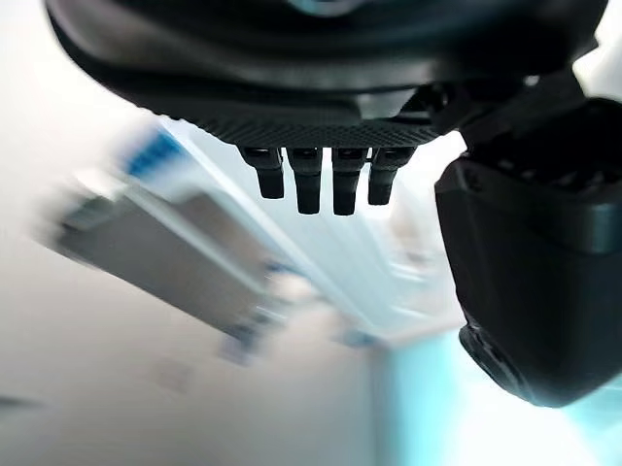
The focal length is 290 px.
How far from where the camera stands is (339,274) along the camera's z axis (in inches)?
22.18

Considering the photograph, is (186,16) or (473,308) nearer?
(186,16)

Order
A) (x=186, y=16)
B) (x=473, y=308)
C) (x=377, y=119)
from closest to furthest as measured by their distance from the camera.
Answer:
(x=186, y=16), (x=377, y=119), (x=473, y=308)

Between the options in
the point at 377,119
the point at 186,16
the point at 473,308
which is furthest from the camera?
the point at 473,308

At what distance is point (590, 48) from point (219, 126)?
0.226 ft

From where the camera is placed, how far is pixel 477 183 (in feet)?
0.196

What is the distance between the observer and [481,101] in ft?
0.173

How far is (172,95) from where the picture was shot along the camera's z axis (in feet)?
0.181

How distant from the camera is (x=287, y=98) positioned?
5.5cm

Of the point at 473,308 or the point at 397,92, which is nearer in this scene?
the point at 397,92

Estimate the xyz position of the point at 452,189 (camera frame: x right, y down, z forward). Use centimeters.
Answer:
(2.8, -1.2, 6.7)

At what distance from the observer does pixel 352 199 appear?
14.9cm

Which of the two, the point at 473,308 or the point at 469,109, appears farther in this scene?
the point at 473,308

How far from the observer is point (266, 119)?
0.063m

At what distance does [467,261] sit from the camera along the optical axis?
0.081m

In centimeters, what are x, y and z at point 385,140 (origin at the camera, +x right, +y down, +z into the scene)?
(1.4, -2.5, 7.2)

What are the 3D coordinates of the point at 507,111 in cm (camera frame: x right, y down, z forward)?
(3.2, -2.3, 5.3)

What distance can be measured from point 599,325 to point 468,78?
6.3 centimetres

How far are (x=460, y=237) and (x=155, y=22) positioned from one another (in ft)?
0.244

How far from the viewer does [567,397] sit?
8.1cm

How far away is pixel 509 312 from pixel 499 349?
0.059 feet

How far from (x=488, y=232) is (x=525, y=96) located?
0.087 ft

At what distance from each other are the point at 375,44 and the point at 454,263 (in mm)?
64
